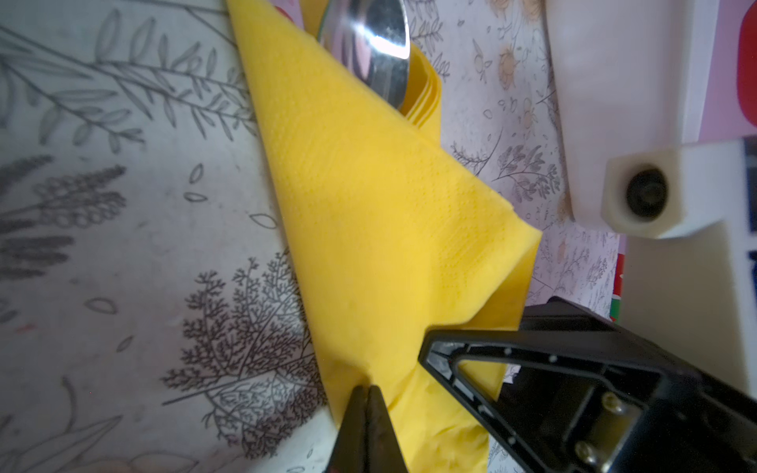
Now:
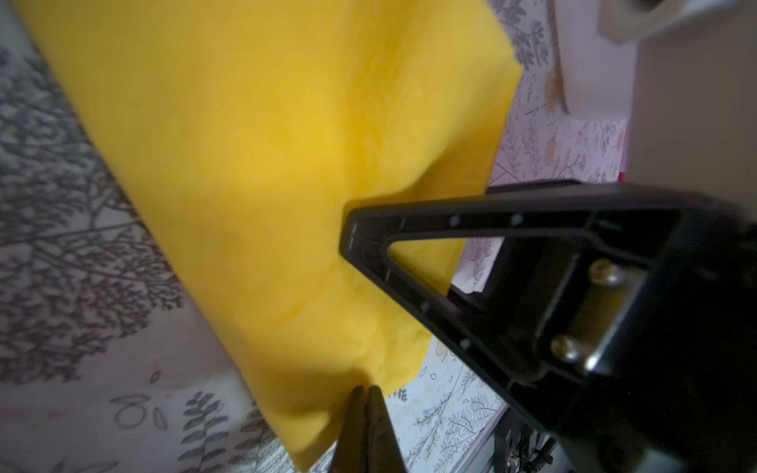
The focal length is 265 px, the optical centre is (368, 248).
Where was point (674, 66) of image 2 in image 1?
[655, 262]
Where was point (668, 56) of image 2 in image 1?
[651, 255]
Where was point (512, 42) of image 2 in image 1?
[535, 183]
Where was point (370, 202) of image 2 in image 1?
[448, 327]
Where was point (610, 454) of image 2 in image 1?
out of view
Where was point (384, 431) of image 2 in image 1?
on the gripper
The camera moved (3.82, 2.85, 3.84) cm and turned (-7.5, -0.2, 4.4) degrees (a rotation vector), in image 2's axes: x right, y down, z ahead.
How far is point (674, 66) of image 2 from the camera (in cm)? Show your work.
Same point in image 1: (655, 262)
Lens distortion: small, but non-square pixels can throw off triangulation
Estimated depth: about 7.4 cm
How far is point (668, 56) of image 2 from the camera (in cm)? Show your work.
Same point in image 1: (651, 255)
Lens distortion: small, but non-square pixels can throw off triangulation
Estimated depth: about 7.4 cm
